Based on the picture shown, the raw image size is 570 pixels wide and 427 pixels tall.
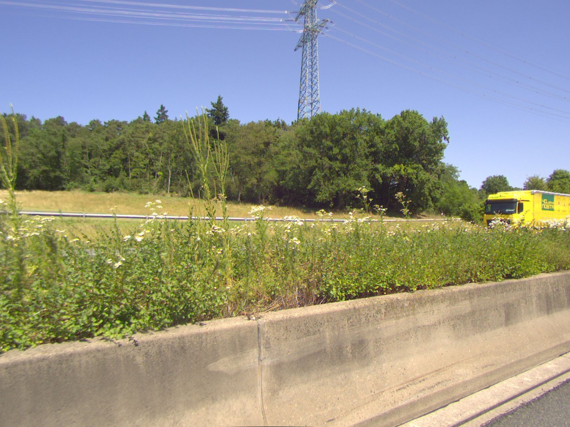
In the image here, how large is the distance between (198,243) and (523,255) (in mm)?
3837

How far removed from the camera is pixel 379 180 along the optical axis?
68.8 meters

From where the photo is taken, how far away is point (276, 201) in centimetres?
7375

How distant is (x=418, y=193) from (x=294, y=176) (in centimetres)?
2233

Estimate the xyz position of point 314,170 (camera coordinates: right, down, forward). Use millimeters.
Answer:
(5018, -6976, 59506)

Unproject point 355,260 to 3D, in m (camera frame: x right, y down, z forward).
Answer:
(0.67, 0.43, 3.36)

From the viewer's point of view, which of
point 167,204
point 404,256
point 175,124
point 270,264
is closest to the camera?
point 175,124

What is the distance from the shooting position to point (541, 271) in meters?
4.48

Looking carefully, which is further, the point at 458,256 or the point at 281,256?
the point at 458,256

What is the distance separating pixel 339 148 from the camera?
58.0 metres

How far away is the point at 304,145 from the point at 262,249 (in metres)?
57.3

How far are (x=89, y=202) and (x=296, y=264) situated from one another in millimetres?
73440

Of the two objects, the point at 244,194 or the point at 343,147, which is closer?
the point at 343,147

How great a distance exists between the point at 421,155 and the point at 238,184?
1458 inches

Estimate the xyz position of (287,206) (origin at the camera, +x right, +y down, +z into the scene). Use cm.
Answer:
(38, -117, 6250)

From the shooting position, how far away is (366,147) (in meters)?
65.5

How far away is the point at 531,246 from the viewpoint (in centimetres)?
471

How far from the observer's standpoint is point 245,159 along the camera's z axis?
222 feet

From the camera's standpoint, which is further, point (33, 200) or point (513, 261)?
point (33, 200)

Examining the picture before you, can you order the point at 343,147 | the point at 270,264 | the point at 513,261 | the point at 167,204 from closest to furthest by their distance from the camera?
the point at 270,264, the point at 513,261, the point at 343,147, the point at 167,204

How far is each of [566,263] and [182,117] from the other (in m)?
5.56

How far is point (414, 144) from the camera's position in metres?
61.5

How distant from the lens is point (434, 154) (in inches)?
2636
